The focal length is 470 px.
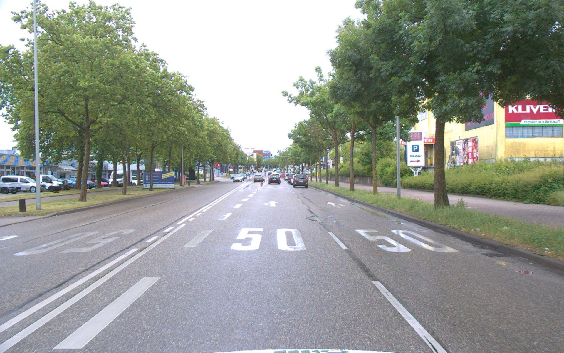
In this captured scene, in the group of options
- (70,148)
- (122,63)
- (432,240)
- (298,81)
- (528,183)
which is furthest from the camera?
(70,148)

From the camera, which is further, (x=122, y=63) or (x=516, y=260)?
(x=122, y=63)

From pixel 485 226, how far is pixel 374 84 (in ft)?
21.3

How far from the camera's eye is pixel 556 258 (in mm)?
8173

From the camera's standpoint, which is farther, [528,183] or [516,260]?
[528,183]

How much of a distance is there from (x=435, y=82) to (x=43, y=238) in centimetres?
1272

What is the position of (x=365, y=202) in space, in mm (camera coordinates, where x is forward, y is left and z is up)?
(25753, -4300, -1488)

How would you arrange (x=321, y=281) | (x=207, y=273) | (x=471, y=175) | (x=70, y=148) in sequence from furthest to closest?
(x=70, y=148)
(x=471, y=175)
(x=207, y=273)
(x=321, y=281)

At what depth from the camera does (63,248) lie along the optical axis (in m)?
10.4

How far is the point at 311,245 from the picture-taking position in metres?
10.4

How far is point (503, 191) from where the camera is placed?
78.6ft

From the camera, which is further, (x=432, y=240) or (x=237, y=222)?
(x=237, y=222)

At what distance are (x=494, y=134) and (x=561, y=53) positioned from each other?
1419 inches

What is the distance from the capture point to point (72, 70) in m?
26.8

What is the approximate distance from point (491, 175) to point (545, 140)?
25.2 metres

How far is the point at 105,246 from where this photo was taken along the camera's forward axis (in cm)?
1026

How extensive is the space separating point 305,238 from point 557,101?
9301 mm

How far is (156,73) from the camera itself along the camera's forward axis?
30.6 metres

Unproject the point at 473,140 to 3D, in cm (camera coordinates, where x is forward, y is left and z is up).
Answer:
(4772, -1882, 318)

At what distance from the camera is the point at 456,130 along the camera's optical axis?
57010 millimetres

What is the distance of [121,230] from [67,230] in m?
2.26

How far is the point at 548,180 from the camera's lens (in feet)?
68.0

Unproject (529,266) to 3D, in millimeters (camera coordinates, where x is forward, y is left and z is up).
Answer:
(8119, -4151, -1517)
